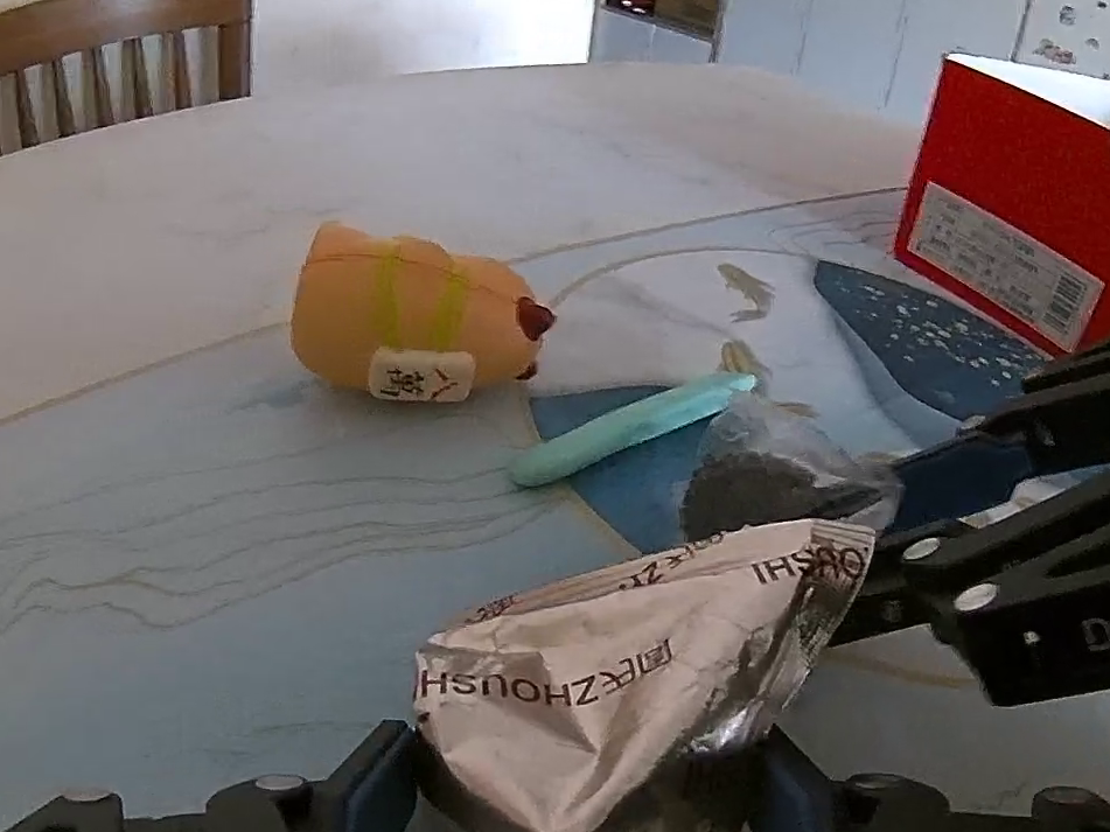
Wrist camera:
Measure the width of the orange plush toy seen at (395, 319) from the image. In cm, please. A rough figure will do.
5 centimetres
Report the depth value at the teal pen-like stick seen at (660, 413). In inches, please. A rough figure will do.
10 inches
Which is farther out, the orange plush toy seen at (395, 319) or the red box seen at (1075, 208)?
the red box
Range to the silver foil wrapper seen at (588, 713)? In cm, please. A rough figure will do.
13 centimetres
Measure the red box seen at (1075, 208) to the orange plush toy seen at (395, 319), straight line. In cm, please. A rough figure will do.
29 centimetres
